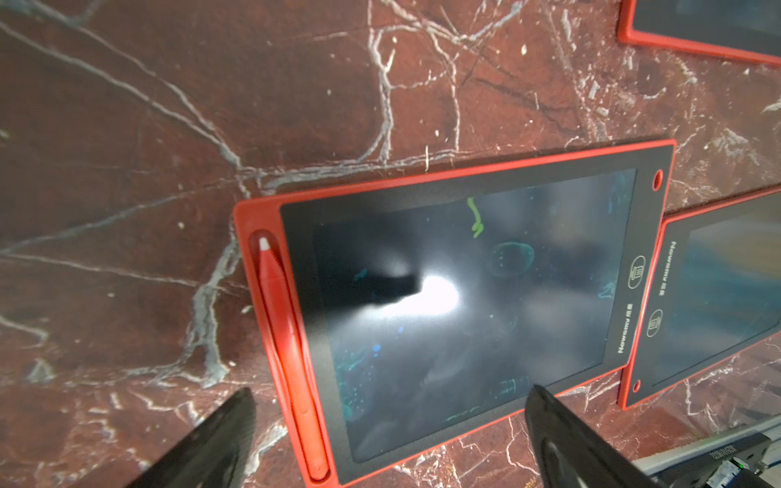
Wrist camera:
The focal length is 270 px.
Operator: Relative to my fingertips, how far to the side is the stylus seen at <269, 273>? Give it in centimetres. Positive means left.
Robot: 4.5
Operator: Determine the vertical component, in the gripper camera image, of the red-framed dark-screened writing tablet seen at <465, 287>'s offset from the gripper's pointing line. Give it in centimetres. Use signs: + is down.
Robot: -1.0
Operator: Tell me which way, left or right, the TCP should go for the red-framed dark-screened writing tablet seen at <465, 287>.
Robot: right
Operator: How far in front of the end effector tip, along its axis, is the stylus seen at <269, 273>? Give it in centimetres.
Robot: 2.4
Operator: Quick one: depth of the red-framed dark-screened writing tablet seen at <465, 287>? Give it in centimetres.
Robot: 13.2
Operator: Which direction along the image's vertical axis must the gripper shift to point at the stylus seen at <269, 273>?
Robot: up
